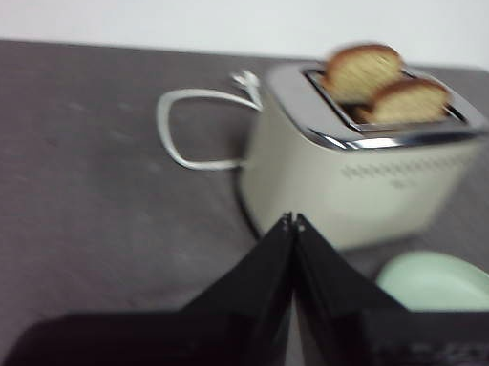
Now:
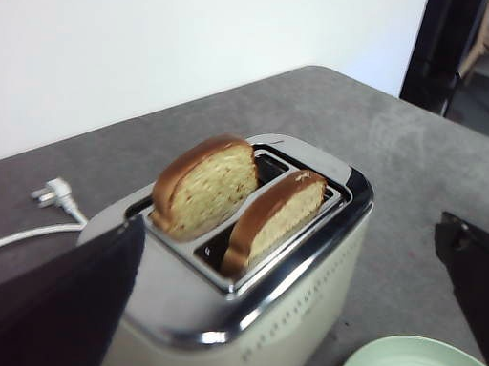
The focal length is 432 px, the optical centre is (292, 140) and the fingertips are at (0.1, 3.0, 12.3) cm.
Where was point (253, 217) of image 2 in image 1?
[386, 88]
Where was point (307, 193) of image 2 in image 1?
[431, 95]
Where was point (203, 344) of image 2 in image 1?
[327, 141]
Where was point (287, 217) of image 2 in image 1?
[410, 106]
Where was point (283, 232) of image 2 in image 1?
[402, 117]
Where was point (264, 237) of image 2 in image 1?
[387, 108]
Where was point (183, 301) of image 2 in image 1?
[322, 120]
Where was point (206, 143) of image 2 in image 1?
[370, 43]
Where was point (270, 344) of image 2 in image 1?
[366, 183]
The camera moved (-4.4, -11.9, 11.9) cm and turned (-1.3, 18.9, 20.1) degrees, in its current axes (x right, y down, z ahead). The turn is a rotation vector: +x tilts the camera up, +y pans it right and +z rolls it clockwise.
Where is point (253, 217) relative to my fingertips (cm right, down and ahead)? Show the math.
In image 1: (386, 88)
Lens distortion: small
Corrected for the turn = (386, 88) rotated by (1.3, -18.9, -20.1) degrees = (220, 75)
Shift in y = 75 - 217 = -142 px
Pixels from centre = 75 - 140 = -65 px
Depth = (focal length × move down - pixels from centre × move ahead) / shift = (432 × (-11.9) - (-65) × 11.9) / (-142) = (-5140.8 - (-773.5)) / (-142) = -4367.3 / (-142) = 30.8 cm
Right of the camera = (x - centre x) × depth / focal length = (253 - 292) × 30.8 / 432 = -2.8 cm
Down from the camera = (y - centre y) × depth / focal length = (217 - 140) × 30.8 / 432 = 5.5 cm
From the fingertips = (right, down, depth) - fingertips = (-2.8, 5.5, 30.8) - (0.1, 3.0, 12.3) = (-2.9, 2.5, 18.5) cm
Would the fingertips close on that exact spot? no
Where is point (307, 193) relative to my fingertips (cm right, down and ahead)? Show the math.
In image 1: (431, 95)
Lens distortion: small
Corrected for the turn = (431, 95) rotated by (1.3, -18.9, -20.1) degrees = (263, 68)
Shift in y = 68 - 193 = -125 px
Pixels from centre = 68 - 140 = -72 px
Depth = (focal length × move down - pixels from centre × move ahead) / shift = (432 × (-11.9) - (-72) × 11.9) / (-125) = (-5140.8 - (-856.8)) / (-125) = -4284 / (-125) = 34.3 cm
Right of the camera = (x - centre x) × depth / focal length = (307 - 292) × 34.3 / 432 = 1.2 cm
Down from the camera = (y - centre y) × depth / focal length = (193 - 140) × 34.3 / 432 = 4.2 cm
From the fingertips = (right, down, depth) - fingertips = (1.2, 4.2, 34.3) - (0.1, 3.0, 12.3) = (1.1, 1.2, 22.0) cm
Would the fingertips close on that exact spot? no
